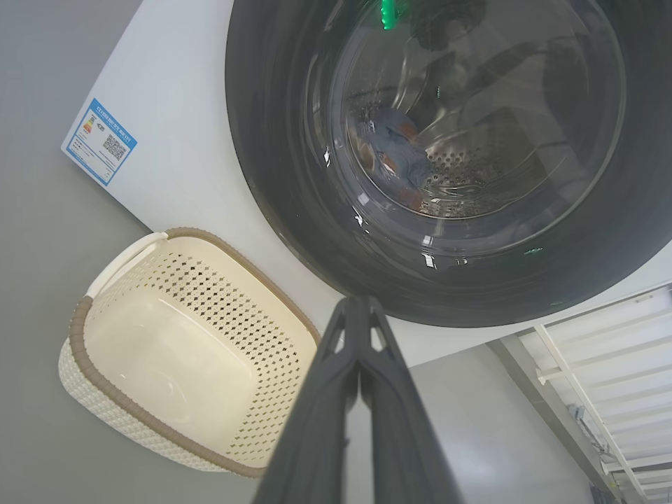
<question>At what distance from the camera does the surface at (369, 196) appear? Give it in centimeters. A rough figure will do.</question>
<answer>~43 cm</answer>
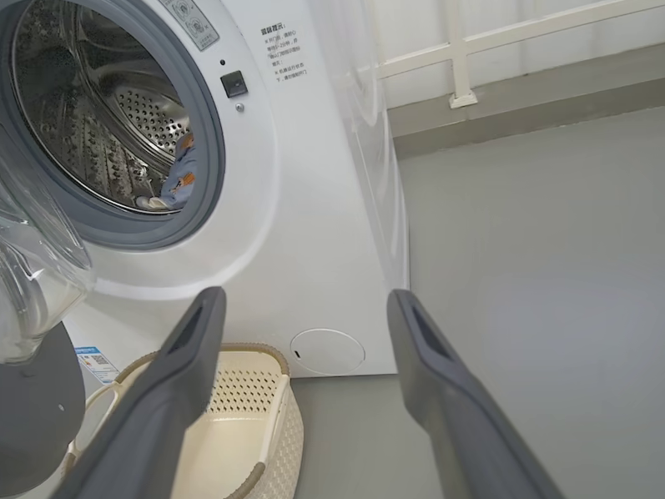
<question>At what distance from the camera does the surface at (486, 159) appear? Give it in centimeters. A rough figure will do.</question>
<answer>~104 cm</answer>
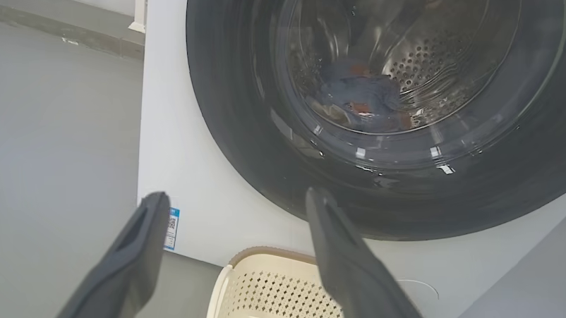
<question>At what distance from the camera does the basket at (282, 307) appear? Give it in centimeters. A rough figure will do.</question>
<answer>~57 cm</answer>
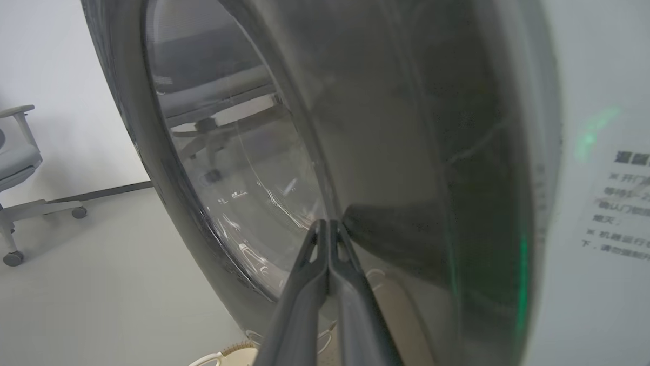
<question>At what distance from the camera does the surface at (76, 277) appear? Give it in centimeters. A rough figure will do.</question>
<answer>~81 cm</answer>
